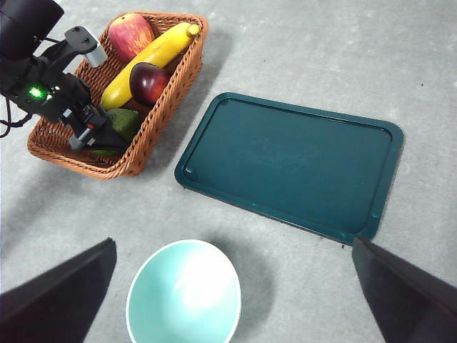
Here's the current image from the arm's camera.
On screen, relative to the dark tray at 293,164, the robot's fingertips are lower.
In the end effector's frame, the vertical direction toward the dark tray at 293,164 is down.
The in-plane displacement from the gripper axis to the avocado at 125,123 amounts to 0.152m left and 0.030m down.
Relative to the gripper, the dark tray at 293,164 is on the right.
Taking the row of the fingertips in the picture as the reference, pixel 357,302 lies below it.
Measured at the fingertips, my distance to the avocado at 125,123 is 0.372m.
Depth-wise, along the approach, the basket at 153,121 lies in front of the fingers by 0.320m.
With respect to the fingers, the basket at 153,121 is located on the left.
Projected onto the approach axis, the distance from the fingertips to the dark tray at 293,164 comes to 0.283m.
